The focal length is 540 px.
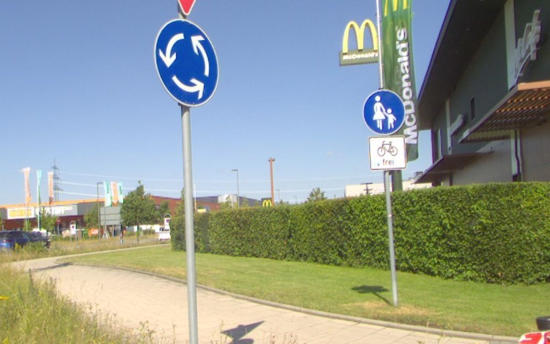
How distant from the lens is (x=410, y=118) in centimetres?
781

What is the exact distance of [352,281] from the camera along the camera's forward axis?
36.8 ft

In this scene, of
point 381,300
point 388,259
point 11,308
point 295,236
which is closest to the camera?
point 11,308

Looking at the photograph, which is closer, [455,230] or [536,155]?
[455,230]

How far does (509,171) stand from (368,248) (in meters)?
12.7

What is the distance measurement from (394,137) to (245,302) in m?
3.28

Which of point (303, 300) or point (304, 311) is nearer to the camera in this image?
point (304, 311)

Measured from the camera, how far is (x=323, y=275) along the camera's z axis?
39.5ft

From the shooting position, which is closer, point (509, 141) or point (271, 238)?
point (271, 238)

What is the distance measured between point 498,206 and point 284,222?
6927 mm

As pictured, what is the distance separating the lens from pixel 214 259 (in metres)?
17.4

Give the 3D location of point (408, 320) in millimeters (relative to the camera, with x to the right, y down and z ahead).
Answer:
(1627, 1784, 7048)

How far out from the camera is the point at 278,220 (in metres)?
16.3

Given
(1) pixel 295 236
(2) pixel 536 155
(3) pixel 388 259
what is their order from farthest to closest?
1. (2) pixel 536 155
2. (1) pixel 295 236
3. (3) pixel 388 259

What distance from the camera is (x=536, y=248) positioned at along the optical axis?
32.6 feet

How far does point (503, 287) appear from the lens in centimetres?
993

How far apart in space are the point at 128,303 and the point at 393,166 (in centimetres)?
473

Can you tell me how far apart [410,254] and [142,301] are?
566 centimetres

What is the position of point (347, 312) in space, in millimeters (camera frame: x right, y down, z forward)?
(936, 1808, 7399)

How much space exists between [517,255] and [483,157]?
19.5m

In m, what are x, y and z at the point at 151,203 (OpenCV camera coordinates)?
(-10.20, 2.45, 43.67)

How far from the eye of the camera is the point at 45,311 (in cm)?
660

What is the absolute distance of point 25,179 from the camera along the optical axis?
217 feet
